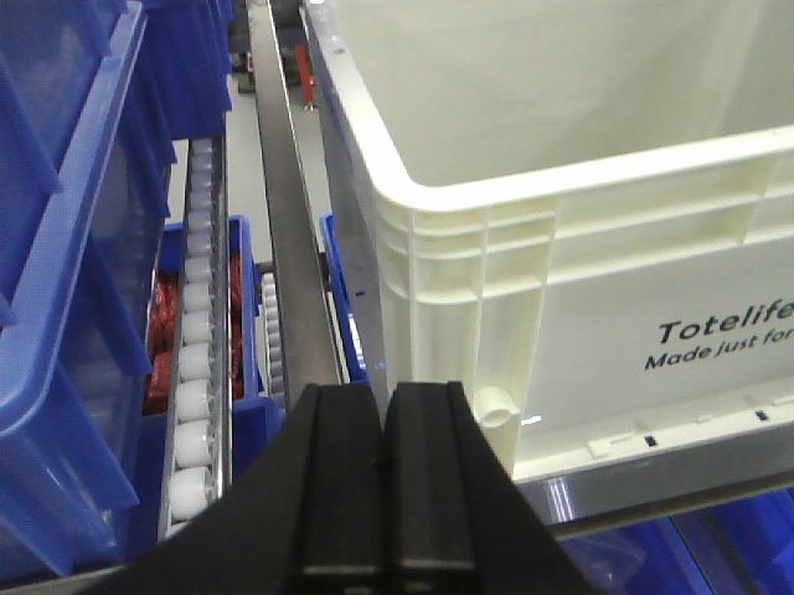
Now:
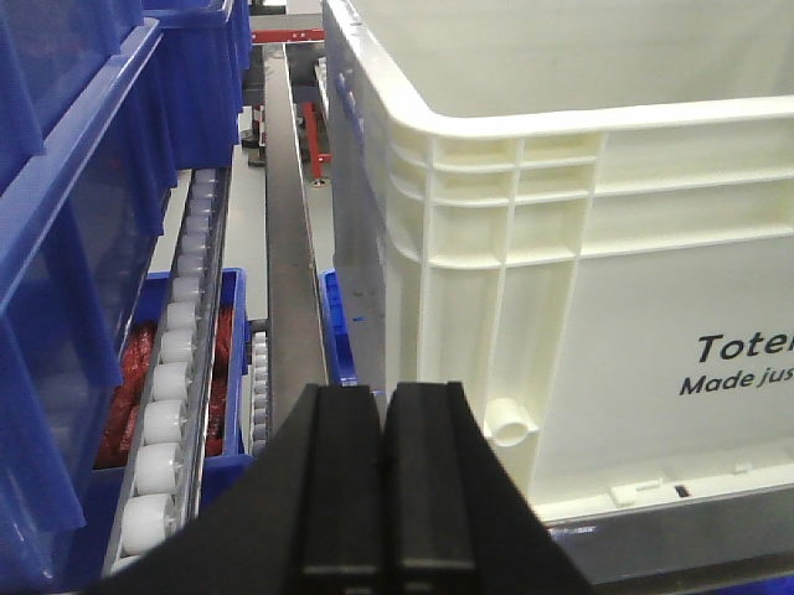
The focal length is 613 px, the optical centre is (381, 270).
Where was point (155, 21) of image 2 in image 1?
[139, 5]
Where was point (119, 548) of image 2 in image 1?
[169, 515]
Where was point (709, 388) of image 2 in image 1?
[670, 362]
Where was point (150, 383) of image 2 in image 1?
[178, 365]
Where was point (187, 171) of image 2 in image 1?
[184, 139]
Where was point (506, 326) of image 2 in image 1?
[487, 337]
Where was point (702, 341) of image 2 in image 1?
[662, 328]
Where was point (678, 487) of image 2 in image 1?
[647, 438]
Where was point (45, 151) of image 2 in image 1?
[62, 187]
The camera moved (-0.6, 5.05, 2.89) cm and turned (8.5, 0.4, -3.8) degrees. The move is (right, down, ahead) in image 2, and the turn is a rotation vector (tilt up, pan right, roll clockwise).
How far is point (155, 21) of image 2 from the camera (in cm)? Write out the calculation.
In image 1: (139, 5)
Lens distortion: small
Corrected for the turn = (139, 5) rotated by (-8.5, -0.4, 3.8) degrees = (161, 92)
Shift in y = 92 - 21 = 71 px
Pixels from centre = 92 - 270 = -178 px
Depth = (focal length * move down - pixels from centre * move ahead) / shift = (613 * 5.05 - (-178) * 2.89) / 71 = (3095.65 - (-514.42)) / 71 = 3610.07 / 71 = 50.8 cm
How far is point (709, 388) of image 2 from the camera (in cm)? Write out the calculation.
In image 1: (670, 362)
Lens distortion: small
Corrected for the turn = (670, 362) rotated by (-8.5, -0.4, 3.8) degrees = (665, 477)
Shift in y = 477 - 388 = 89 px
Pixels from centre = 477 - 270 = 207 px
Depth = (focal length * move down - pixels from centre * move ahead) / shift = (613 * 5.05 - 207 * 2.89) / 89 = (3095.65 - 598.23) / 89 = 2497.42 / 89 = 28.1 cm
